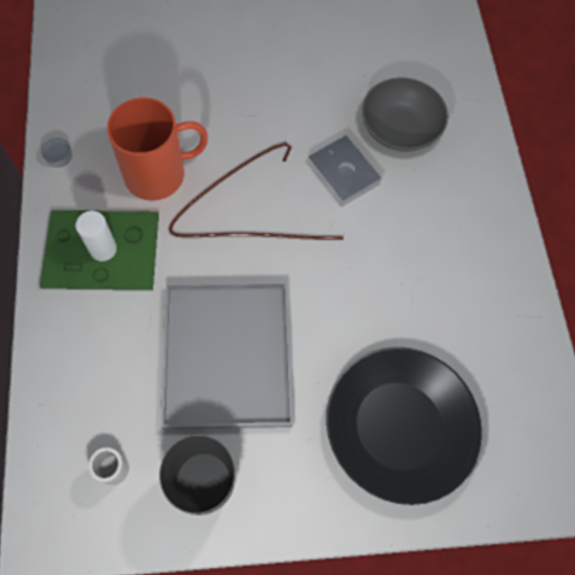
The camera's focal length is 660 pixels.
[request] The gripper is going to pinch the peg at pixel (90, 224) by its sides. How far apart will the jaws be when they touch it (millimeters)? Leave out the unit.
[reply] 34
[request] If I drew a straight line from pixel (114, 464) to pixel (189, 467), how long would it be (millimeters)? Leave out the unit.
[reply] 83
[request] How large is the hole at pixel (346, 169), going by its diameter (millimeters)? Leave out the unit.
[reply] 22
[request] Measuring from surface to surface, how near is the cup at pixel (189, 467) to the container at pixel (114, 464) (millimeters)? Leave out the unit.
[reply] 48
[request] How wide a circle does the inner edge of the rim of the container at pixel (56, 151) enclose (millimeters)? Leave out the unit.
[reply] 36
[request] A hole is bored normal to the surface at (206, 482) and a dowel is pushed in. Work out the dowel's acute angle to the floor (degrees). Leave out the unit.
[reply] 90
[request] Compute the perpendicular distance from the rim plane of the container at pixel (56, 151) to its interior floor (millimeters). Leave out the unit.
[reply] 12
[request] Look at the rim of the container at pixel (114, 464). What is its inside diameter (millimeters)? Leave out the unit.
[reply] 27
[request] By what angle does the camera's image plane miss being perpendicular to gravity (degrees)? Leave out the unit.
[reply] 21
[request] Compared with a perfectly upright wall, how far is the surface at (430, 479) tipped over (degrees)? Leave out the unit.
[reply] 58
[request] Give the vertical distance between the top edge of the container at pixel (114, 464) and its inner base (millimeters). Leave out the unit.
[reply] 41
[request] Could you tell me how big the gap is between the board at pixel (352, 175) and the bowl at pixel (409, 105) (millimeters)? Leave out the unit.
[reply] 24
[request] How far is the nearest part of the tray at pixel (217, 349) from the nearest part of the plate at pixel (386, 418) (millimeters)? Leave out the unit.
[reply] 36
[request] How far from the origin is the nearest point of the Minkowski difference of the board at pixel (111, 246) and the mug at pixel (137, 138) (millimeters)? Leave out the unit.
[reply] 19
